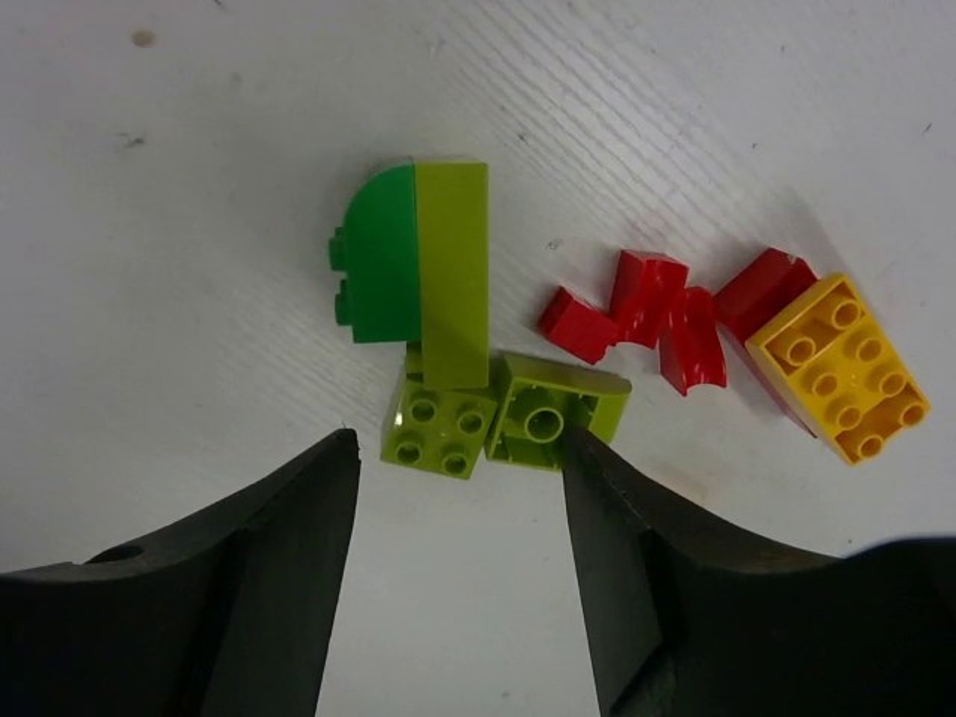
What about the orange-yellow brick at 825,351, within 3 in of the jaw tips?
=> Nope
